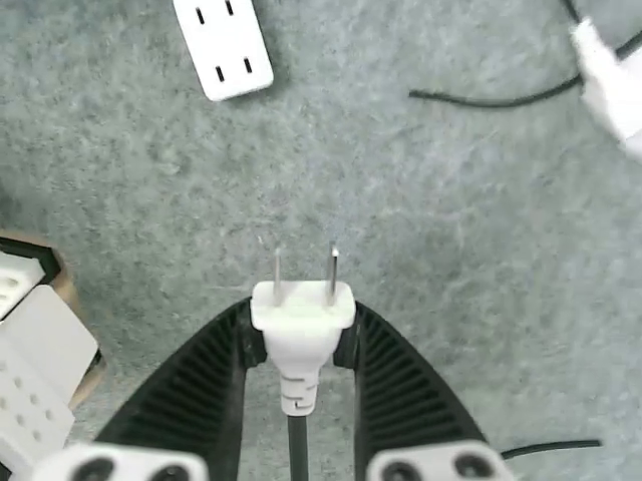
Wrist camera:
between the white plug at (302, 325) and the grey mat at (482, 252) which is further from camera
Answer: the grey mat
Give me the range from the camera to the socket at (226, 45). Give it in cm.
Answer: 19.6 centimetres
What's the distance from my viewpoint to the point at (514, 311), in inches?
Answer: 11.8 inches
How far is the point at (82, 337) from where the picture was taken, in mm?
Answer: 240 millimetres
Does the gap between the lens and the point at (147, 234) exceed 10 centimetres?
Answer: yes
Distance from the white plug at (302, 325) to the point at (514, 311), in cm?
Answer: 22.7 centimetres
